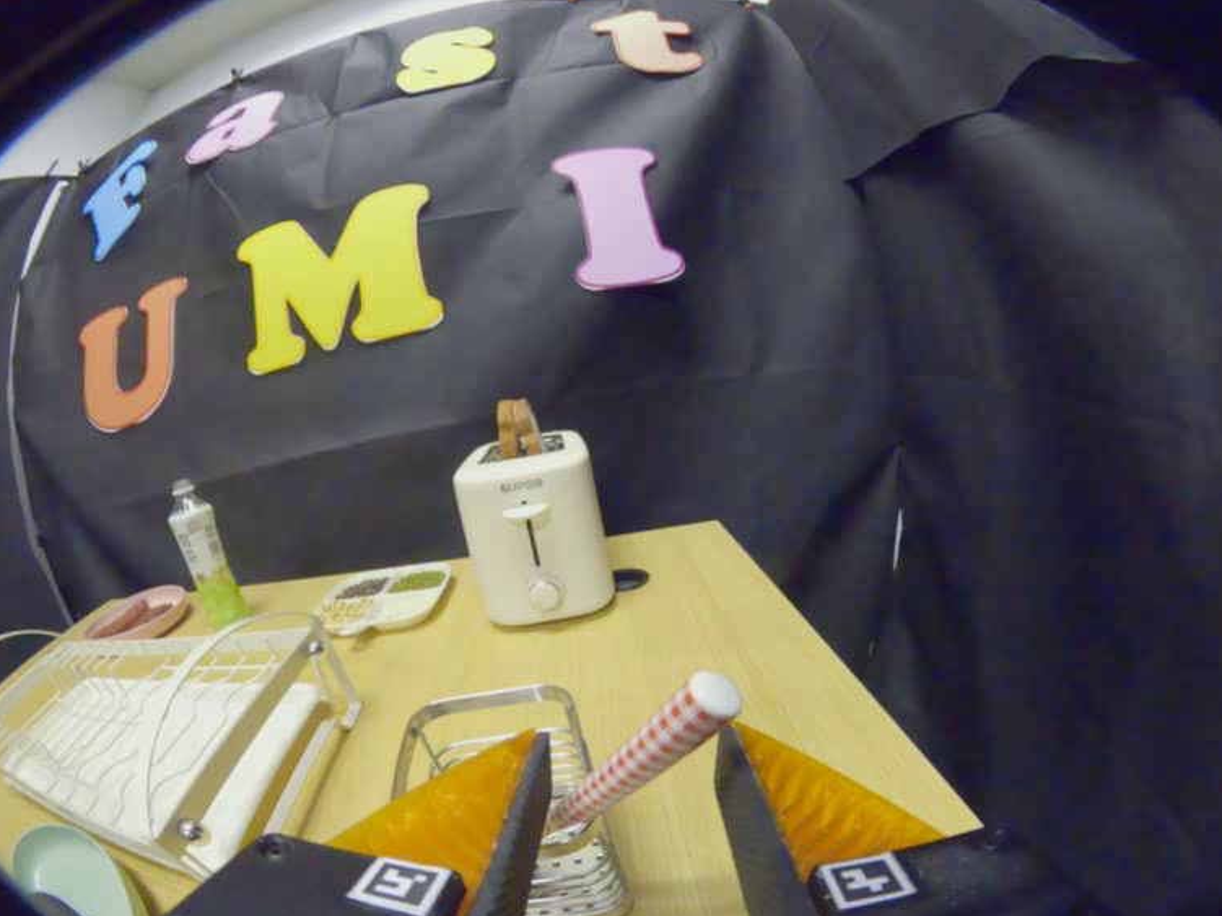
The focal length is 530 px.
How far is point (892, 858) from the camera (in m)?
0.062
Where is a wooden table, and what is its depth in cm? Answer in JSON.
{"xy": [718, 633], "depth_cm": 39.5}
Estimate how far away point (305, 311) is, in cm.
57.6
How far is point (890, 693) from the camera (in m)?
0.856
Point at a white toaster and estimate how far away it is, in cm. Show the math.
Position in the image: (534, 532)
Opposite edges: (467, 543), (599, 516)
Size in pixels = √((599 - 467)² + (543 - 516)²) = 135 px
True size ≈ 11.5 cm
Depth = focal length · true size / size in pixels = 530 · 11.5 / 135 = 45.1 cm
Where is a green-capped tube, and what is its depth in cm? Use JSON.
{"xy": [202, 552], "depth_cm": 45.2}
